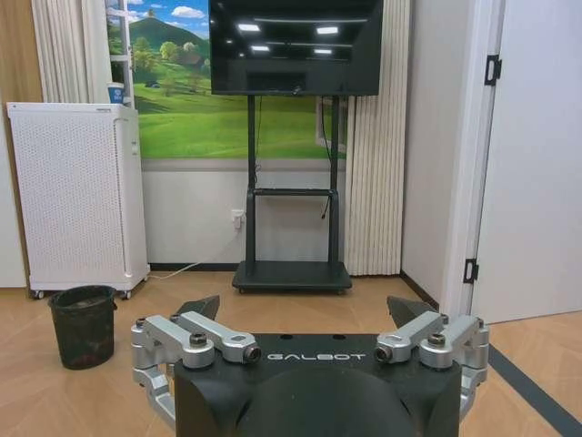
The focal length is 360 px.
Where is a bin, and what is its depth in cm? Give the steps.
Location: (84, 325)
Opposite edges: (79, 286), (95, 366)
Span in pixels = √((95 - 79)² + (366 - 286)²) = 82 px
Actual span ≈ 32.3 cm
Depth = focal length · actual span / span in pixels = 360 · 32.3 / 82 = 141.8 cm
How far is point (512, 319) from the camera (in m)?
1.771
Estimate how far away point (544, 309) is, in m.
1.803
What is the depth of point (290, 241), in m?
2.446
